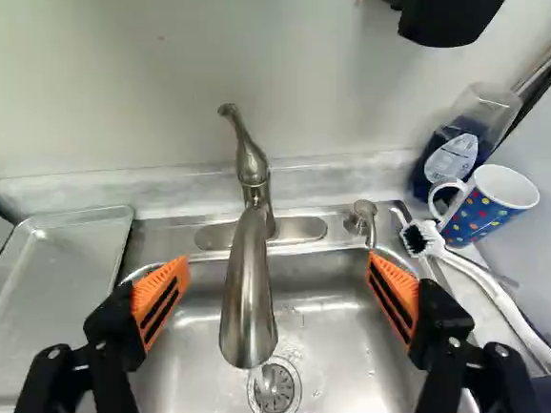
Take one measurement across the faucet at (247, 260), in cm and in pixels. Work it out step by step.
Actual size ≈ 25.1 cm
Opposite edges: (247, 132), (248, 367)
Size in the image = √((248 - 247)² + (367 - 132)²) = 235 px
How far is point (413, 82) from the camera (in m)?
0.350
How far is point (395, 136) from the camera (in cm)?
43.2
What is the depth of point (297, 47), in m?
0.299
